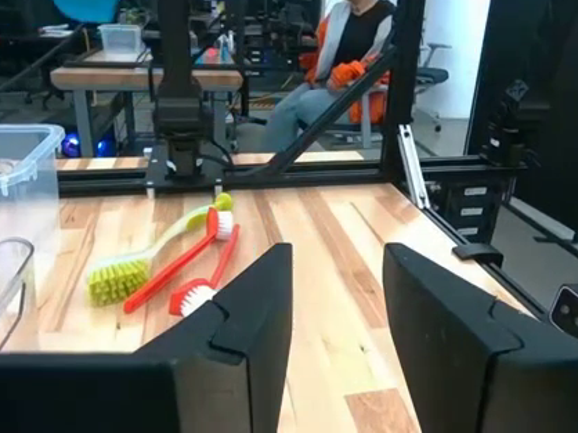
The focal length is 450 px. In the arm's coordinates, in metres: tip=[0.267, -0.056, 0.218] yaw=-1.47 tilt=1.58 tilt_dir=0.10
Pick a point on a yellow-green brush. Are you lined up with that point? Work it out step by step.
Yellow-green brush: pixel (120, 273)
Going straight down, the gripper lands: below the picture
Gap right in the picture ~ -0.201 m
Gap up in the picture ~ 0.312 m
Picture right, in the arm's axes = (cos(yaw), sin(yaw)) = (cos(-1.47), sin(-1.47)) = (0.101, -0.995)
Picture up, in the arm's axes = (-sin(yaw), cos(yaw)) = (0.995, 0.101)
Move = gap right * picture right + gap up * picture up = -0.201 * (0.101, -0.995) + 0.312 * (0.995, 0.101) = (0.290, 0.232) m
Target = tip + move = (0.267, -0.056) + (0.290, 0.232) = (0.557, 0.176) m
Length of the move = sqrt(0.290**2 + 0.232**2) = 0.371 m
Lined up (within 0.02 m)? 0.371 >= 0.02, so no
